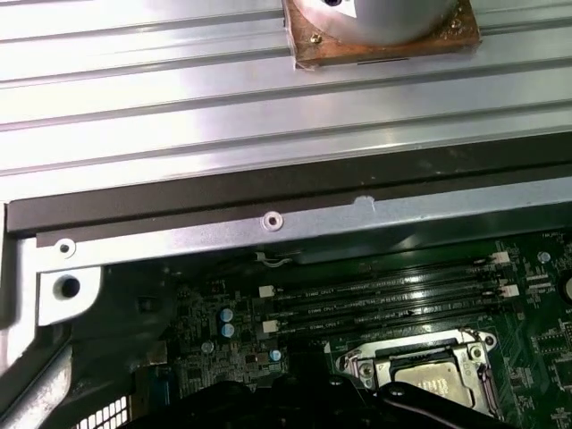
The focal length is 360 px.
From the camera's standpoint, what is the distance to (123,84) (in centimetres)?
28.5

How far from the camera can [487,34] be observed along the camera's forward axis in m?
0.302

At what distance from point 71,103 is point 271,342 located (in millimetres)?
244

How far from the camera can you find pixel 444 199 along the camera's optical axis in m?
0.088

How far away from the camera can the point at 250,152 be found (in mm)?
274

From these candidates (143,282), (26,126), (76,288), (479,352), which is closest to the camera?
(76,288)

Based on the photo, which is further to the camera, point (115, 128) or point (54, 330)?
point (115, 128)

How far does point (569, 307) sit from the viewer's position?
0.229 metres

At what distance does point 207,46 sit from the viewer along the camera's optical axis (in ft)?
0.974

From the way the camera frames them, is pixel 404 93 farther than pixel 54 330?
Yes

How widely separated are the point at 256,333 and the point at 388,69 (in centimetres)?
23.3

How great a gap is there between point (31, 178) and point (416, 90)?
30.9 centimetres

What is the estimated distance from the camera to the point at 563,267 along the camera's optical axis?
0.235 m

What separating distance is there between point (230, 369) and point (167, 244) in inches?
6.20

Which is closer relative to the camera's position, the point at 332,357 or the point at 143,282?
the point at 143,282

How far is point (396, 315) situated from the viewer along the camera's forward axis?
0.735 feet

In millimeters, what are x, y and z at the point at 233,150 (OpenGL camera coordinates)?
(-39, 52, -274)

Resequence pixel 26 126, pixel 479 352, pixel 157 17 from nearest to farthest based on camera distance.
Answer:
pixel 479 352
pixel 26 126
pixel 157 17

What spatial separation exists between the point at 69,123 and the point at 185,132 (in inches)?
3.65

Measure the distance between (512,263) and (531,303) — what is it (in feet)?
0.091

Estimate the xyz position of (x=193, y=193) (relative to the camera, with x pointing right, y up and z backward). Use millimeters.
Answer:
(-22, 6, -86)

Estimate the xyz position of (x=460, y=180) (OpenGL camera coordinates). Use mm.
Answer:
(45, 9, -89)

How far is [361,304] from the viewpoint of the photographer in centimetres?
22.6
